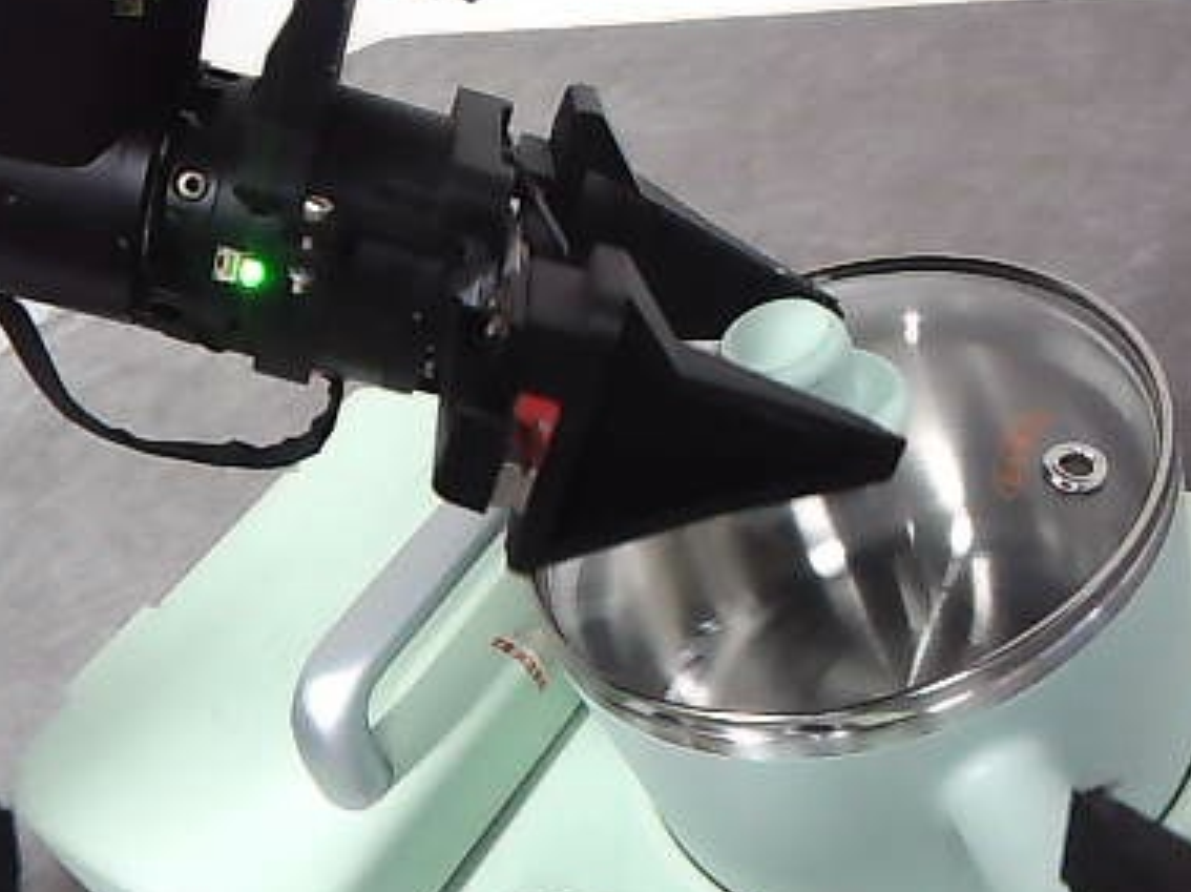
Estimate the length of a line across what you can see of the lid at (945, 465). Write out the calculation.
Actual span: about 14.5 cm
Opposite edges: (685, 741), (1099, 304)
Span in pixels = sqrt((1099 - 685)^2 + (741 - 304)^2) = 602 px
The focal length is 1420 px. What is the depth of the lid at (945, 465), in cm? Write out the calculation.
Depth = focal length * actual span / span in pixels = 1420 * 14.5 / 602 = 34.2 cm
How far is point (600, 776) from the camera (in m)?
0.421
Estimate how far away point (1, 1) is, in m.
0.246
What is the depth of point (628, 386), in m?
0.277
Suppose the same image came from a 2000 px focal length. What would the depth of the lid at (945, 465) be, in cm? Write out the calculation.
Depth = focal length * actual span / span in pixels = 2000 * 14.5 / 602 = 48.2 cm
